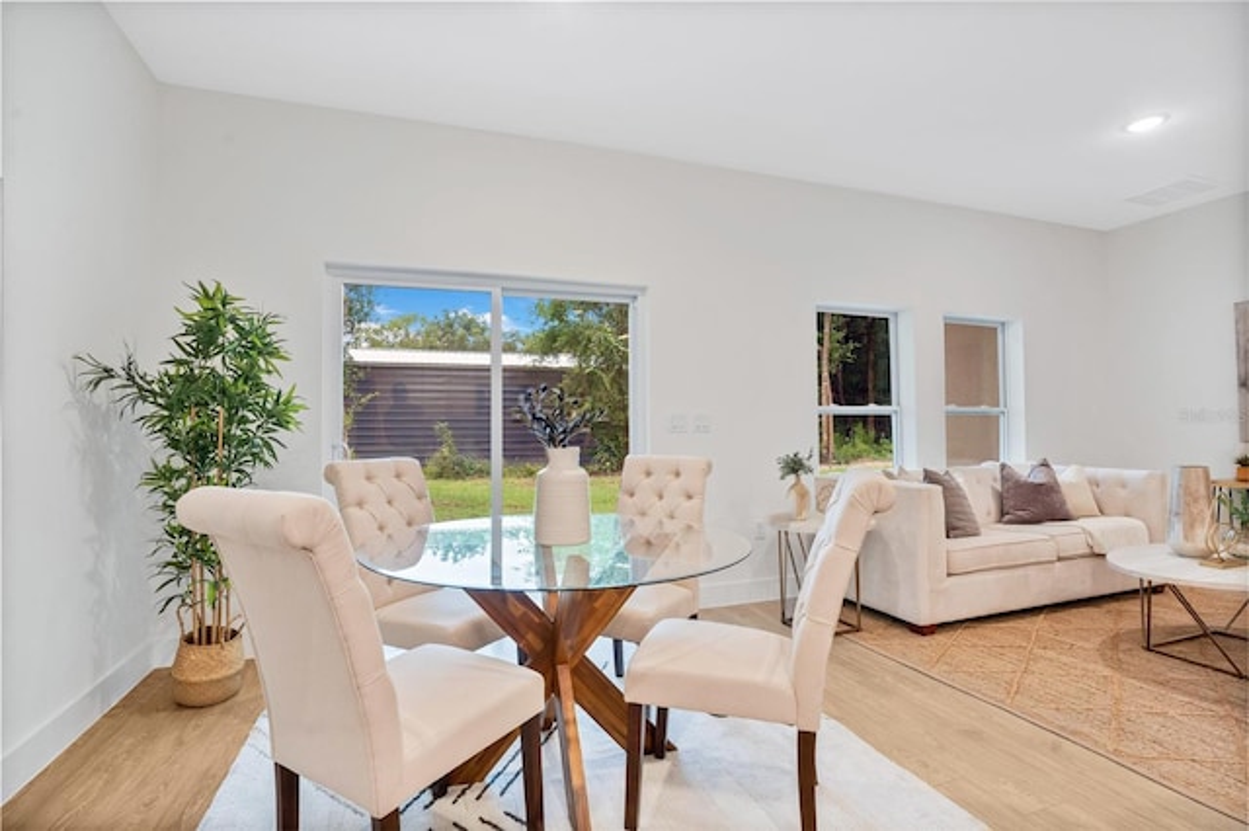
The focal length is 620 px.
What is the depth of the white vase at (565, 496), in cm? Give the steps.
Edge pixels: (562, 447), (561, 546)
Actual span ≈ 35.0 cm
Apparent span = √((562 − 561)² + (546 − 447)²) = 99 px
Depth = focal length × actual span ÷ apparent span = 620 × 35.0 ÷ 99 = 219.2 cm
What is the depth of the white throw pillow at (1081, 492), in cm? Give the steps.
Edge pixels: (1068, 465), (1087, 517)
Actual span ≈ 37.4 cm
Apparent span = √((1087 − 1068)² + (517 − 465)²) = 55 px
Depth = focal length × actual span ÷ apparent span = 620 × 37.4 ÷ 55 = 421.6 cm
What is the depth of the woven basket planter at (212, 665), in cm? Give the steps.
Edge pixels: (192, 634), (192, 708)
Actual span ≈ 29.5 cm
Apparent span = 708 − 634 = 74 px
Depth = focal length × actual span ÷ apparent span = 620 × 29.5 ÷ 74 = 247.2 cm
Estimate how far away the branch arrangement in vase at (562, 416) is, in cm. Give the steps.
Edge pixels: (520, 413), (606, 413)
Actual span ≈ 30.8 cm
Apparent span = 606 − 520 = 86 px
Depth = focal length × actual span ÷ apparent span = 620 × 30.8 ÷ 86 = 222.0 cm
